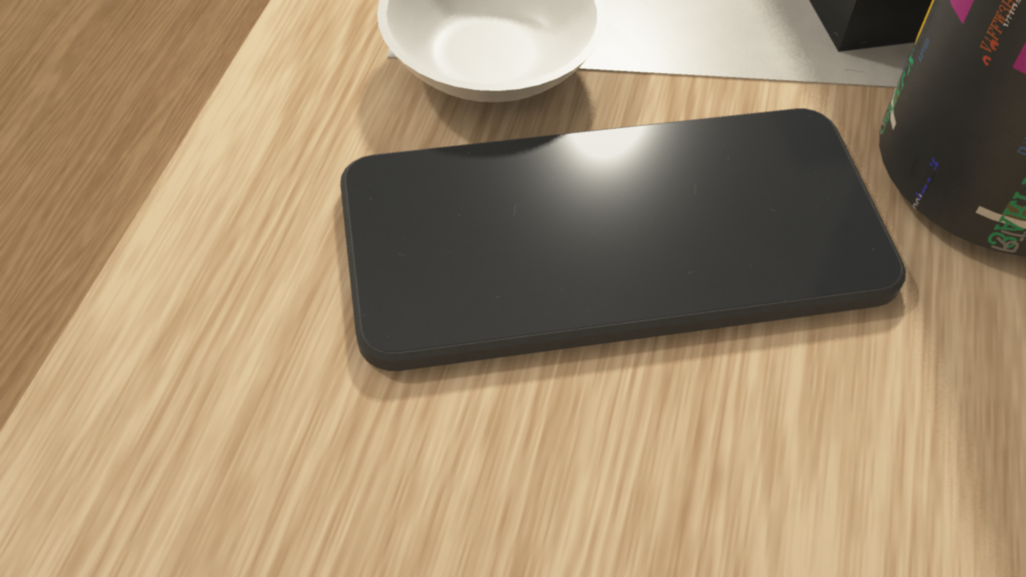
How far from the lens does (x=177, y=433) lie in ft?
0.914

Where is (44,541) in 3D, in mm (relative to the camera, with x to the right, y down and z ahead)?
(-115, 62, 260)

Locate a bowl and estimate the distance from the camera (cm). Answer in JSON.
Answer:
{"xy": [492, 43], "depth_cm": 36.6}

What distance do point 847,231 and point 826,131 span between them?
0.136ft

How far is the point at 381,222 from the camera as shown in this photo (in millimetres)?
312

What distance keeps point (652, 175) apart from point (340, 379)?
0.114 m

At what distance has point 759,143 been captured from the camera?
33.5cm

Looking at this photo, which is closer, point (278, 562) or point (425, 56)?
point (278, 562)

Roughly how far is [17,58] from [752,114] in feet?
4.406

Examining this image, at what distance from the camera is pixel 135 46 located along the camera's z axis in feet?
4.750

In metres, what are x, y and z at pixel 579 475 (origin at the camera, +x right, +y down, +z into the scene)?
(0.017, 0.048, 0.274)

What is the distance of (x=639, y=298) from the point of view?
0.298 meters

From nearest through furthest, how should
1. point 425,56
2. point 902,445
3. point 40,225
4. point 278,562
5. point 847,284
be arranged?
point 278,562, point 902,445, point 847,284, point 425,56, point 40,225

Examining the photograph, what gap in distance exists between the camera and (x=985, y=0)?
270 mm

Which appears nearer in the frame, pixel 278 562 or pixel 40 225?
pixel 278 562

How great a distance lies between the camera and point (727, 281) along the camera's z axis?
0.302 metres

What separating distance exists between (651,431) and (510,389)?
40 millimetres

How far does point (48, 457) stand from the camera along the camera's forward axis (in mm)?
274
